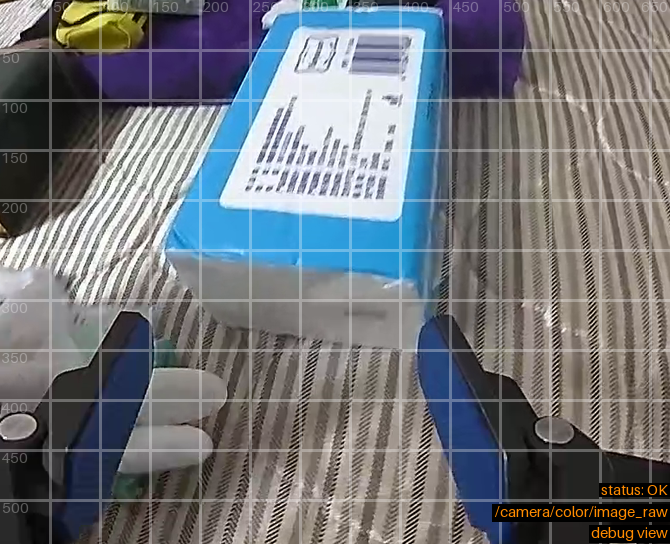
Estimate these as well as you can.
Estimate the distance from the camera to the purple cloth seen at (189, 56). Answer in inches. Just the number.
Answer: 11.4
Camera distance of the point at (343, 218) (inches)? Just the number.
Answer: 6.8
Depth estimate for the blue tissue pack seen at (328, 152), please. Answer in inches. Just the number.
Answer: 7.5
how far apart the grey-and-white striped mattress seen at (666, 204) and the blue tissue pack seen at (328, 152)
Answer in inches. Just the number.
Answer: 6.8
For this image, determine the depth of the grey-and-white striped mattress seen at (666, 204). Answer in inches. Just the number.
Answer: 9.0
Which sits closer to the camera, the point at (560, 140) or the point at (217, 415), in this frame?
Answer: point at (217, 415)
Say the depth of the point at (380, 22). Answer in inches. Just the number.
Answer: 9.2
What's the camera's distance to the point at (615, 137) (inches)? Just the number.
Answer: 10.0
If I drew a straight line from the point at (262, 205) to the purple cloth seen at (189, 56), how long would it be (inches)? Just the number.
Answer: 6.3
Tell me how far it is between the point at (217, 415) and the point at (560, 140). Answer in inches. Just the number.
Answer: 8.4
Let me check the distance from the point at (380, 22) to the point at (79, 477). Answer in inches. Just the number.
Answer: 9.1
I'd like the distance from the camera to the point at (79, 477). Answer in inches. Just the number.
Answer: 2.9
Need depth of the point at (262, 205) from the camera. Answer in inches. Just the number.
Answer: 7.1
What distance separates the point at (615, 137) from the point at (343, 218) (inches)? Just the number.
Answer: 7.0
